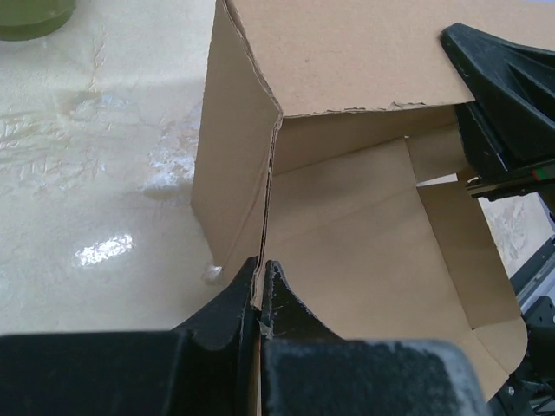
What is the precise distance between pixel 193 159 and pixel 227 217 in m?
0.113

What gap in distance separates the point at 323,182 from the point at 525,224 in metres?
0.414

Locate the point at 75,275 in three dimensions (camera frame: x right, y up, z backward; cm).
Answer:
(-14.1, -4.4, -22.7)

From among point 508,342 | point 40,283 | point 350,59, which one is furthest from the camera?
point 508,342

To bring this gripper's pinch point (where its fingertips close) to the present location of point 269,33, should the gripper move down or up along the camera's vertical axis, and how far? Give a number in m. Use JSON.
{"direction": "up", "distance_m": 0.091}

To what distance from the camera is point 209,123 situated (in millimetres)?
181

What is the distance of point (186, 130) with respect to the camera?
0.959ft

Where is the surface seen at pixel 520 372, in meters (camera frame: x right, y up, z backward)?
(0.300, -0.204, -0.422)

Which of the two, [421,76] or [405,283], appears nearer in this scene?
[421,76]

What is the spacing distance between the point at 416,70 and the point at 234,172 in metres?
0.098

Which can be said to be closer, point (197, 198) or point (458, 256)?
point (197, 198)

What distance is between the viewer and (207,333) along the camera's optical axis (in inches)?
2.85

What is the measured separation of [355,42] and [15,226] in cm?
23.3

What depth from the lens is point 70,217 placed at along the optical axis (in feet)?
0.767

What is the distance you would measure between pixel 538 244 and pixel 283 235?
48.8 cm

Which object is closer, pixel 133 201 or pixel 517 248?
pixel 133 201

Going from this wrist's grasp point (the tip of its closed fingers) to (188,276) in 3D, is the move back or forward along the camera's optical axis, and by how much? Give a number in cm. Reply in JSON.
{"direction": "forward", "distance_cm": 11.6}

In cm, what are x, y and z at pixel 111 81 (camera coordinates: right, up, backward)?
(-13.9, 10.5, -27.1)

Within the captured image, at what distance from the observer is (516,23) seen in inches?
7.75

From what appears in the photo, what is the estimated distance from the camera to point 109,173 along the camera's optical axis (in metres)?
0.253

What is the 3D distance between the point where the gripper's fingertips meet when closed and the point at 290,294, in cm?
4.7

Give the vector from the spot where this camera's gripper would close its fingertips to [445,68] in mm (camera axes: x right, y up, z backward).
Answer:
(89, 95, -18)

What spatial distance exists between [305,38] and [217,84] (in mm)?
47

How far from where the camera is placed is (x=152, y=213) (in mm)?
262

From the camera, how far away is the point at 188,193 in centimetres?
28.0

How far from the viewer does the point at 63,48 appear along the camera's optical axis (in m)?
0.259

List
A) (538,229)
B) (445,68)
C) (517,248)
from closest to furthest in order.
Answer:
(445,68)
(517,248)
(538,229)
